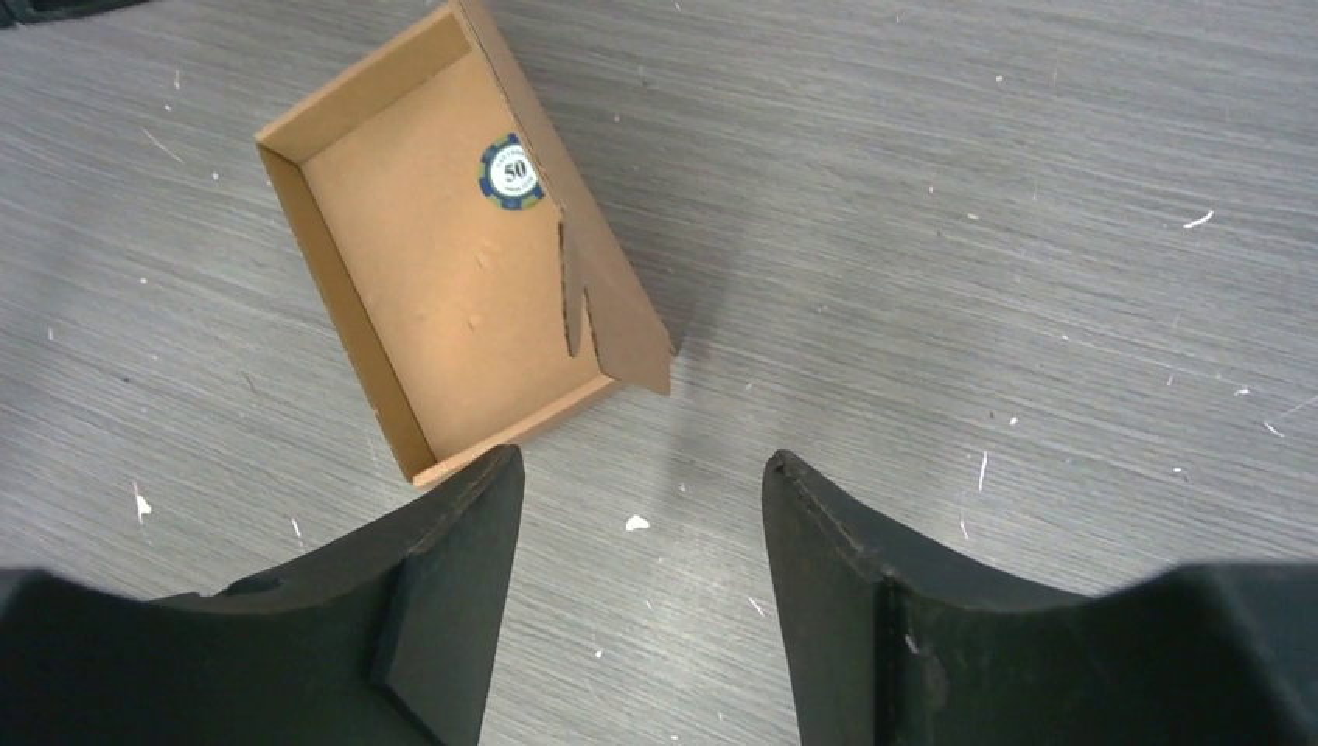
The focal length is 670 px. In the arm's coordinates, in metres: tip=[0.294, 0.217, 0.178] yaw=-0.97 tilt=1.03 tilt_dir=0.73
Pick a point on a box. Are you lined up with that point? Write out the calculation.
Box: at (491, 311)
Going straight down, the gripper lands at: (717, 469)
Offset right in the picture ≈ -0.111 m
Offset up in the picture ≈ 0.079 m
Picture right, in the arm's axes = (cos(yaw), sin(yaw)) = (cos(-0.97), sin(-0.97)) = (0.565, -0.825)
Picture up, in the arm's axes = (-sin(yaw), cos(yaw)) = (0.825, 0.565)
Move = offset right × picture right + offset up × picture up = -0.111 × (0.565, -0.825) + 0.079 × (0.825, 0.565) = (0.002, 0.136) m
Goal = tip + move = (0.294, 0.217) + (0.002, 0.136) = (0.296, 0.353) m
Length of the move = √(0.002² + 0.136²) = 0.136 m
Lined up (within 0.02 m)? 0.136 ≥ 0.02, so no
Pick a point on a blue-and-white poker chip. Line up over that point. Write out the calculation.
Blue-and-white poker chip: at (510, 179)
Going straight down, the gripper lands at: (717, 469)
Offset right in the picture ≈ -0.100 m
Offset up in the picture ≈ 0.145 m
Picture right, in the arm's axes = (cos(yaw), sin(yaw)) = (cos(-0.97), sin(-0.97)) = (0.565, -0.825)
Picture up, in the arm's axes = (-sin(yaw), cos(yaw)) = (0.825, 0.565)
Move = offset right × picture right + offset up × picture up = -0.100 × (0.565, -0.825) + 0.145 × (0.825, 0.565) = (0.063, 0.164) m
Goal = tip + move = (0.294, 0.217) + (0.063, 0.164) = (0.357, 0.381) m
Length of the move = √(0.063² + 0.164²) = 0.176 m
Lined up already (within 0.02 m)? 0.176 ≥ 0.02, so no
